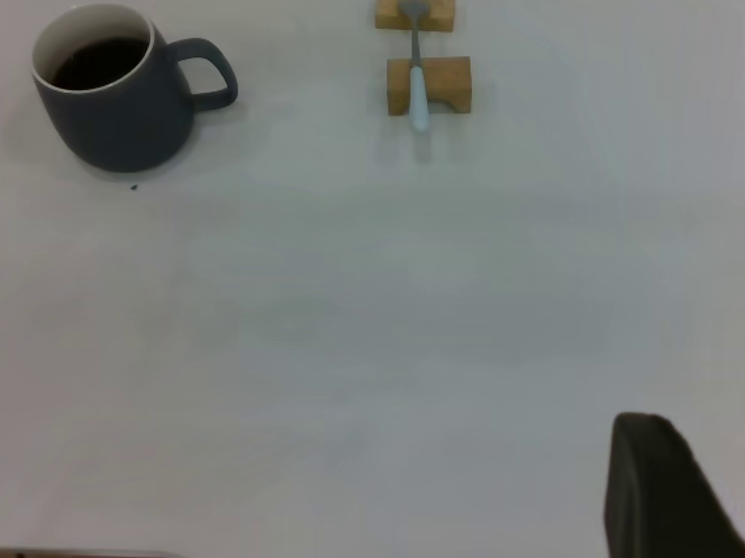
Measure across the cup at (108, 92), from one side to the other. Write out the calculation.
True span ≈ 9.6 cm
Opposite edges: (60, 136), (165, 41)
Span in the image = sqrt((165 - 60)^2 + (136 - 41)^2) = 142 px
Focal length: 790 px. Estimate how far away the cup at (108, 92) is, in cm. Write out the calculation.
Depth = focal length * true span / span in the image = 790 * 9.6 / 142 = 53.4 cm
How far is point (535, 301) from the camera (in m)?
0.532
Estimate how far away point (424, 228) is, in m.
0.558
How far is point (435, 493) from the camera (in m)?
0.473
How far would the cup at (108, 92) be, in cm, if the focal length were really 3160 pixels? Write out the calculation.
Depth = focal length * true span / span in the image = 3160 * 9.6 / 142 = 213.6 cm
